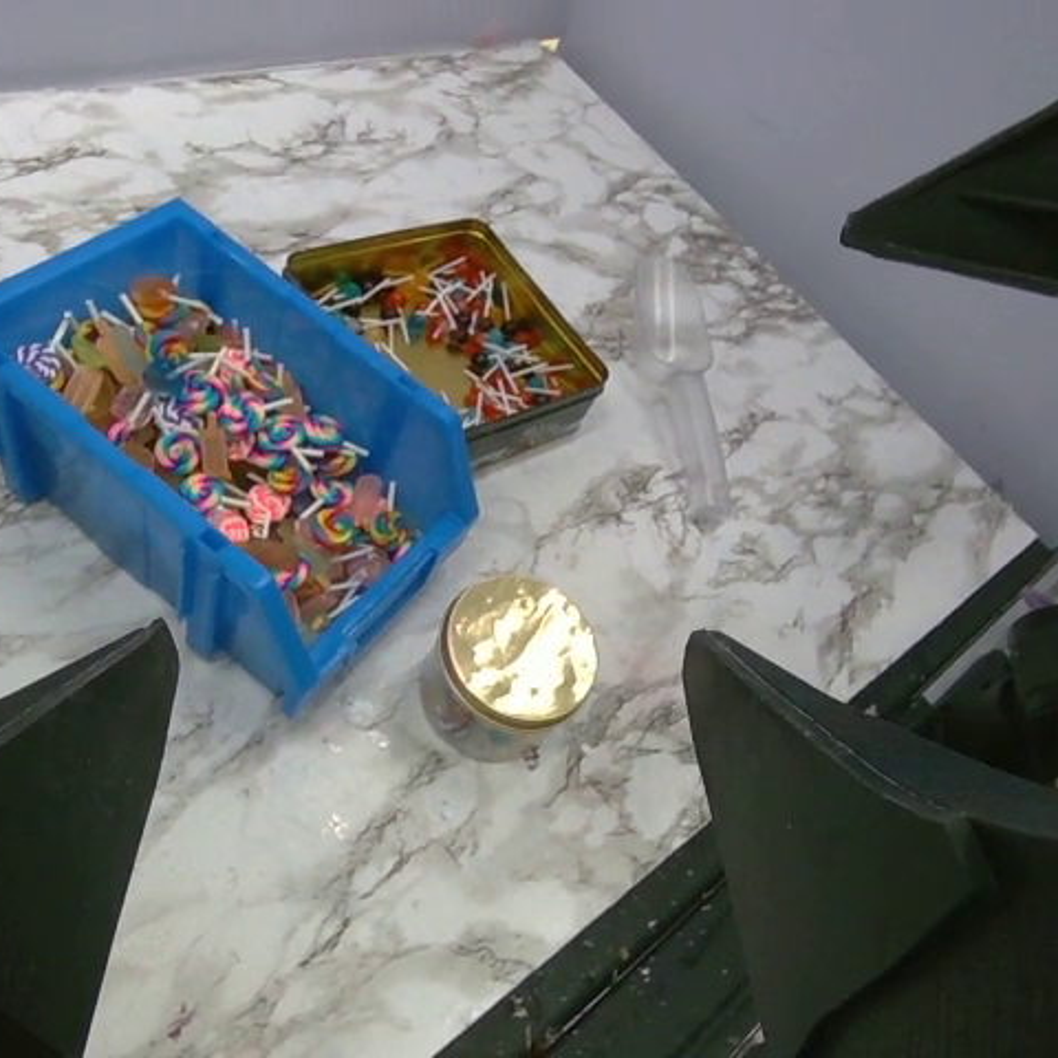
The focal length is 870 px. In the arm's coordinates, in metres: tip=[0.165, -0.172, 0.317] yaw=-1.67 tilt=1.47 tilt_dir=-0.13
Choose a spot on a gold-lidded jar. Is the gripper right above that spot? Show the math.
Gold-lidded jar: at (510, 657)
Spot straight below the gripper: (261, 942)
Gap right in the picture ~ 0.102 m
Gap up in the picture ~ 0.127 m
Picture right, in the arm's axes = (cos(yaw), sin(yaw)) = (cos(-1.67), sin(-1.67)) = (-0.099, -0.995)
Picture up, in the arm's axes = (-sin(yaw), cos(yaw)) = (0.995, -0.099)
Move = gap right * picture right + gap up * picture up = 0.102 * (-0.099, -0.995) + 0.127 * (0.995, -0.099) = (0.116, -0.114) m
Target = tip + move = (0.165, -0.172) + (0.116, -0.114) = (0.281, -0.286) m
Distance to move = sqrt(0.116**2 + (-0.114)**2) = 0.163 m
Lined up (within 0.02 m)? 0.163 >= 0.02, so no
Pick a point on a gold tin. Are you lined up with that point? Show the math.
Gold tin: at (538, 422)
Spot straight below the gripper: (261, 942)
Gap right in the picture ~ 0.138 m
Gap up in the picture ~ 0.318 m
Picture right, in the arm's axes = (cos(yaw), sin(yaw)) = (cos(-1.67), sin(-1.67)) = (-0.099, -0.995)
Picture up, in the arm's axes = (-sin(yaw), cos(yaw)) = (0.995, -0.099)
Move = gap right * picture right + gap up * picture up = 0.138 * (-0.099, -0.995) + 0.318 * (0.995, -0.099) = (0.303, -0.169) m
Target = tip + move = (0.165, -0.172) + (0.303, -0.169) = (0.468, -0.341) m
Distance to move = sqrt(0.303**2 + (-0.169)**2) = 0.347 m
Lined up (within 0.02 m)? 0.347 >= 0.02, so no
